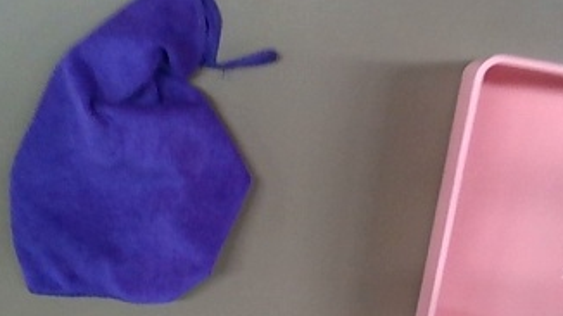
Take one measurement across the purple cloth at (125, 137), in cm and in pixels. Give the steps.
Actual span ≈ 16.0 cm
Edges: (42, 100), (247, 191)
Span in the image = √((247 − 42)² + (191 − 100)²) = 224 px
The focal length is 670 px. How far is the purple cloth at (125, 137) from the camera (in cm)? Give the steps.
Depth = focal length × actual span ÷ span in the image = 670 × 16.0 ÷ 224 = 47.9 cm
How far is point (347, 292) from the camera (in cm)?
54.4
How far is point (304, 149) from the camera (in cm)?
50.8
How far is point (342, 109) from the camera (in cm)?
49.9
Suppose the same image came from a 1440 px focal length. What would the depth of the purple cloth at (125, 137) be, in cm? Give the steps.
Depth = focal length × actual span ÷ span in the image = 1440 × 16.0 ÷ 224 = 102.9 cm
